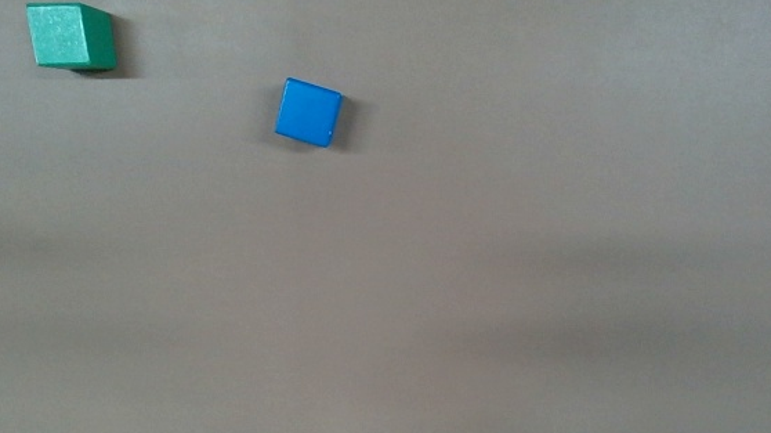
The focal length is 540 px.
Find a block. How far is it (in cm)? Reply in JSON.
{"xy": [71, 32], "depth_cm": 45.8}
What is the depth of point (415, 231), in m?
0.557
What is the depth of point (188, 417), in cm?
63.2
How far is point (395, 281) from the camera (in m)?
0.574
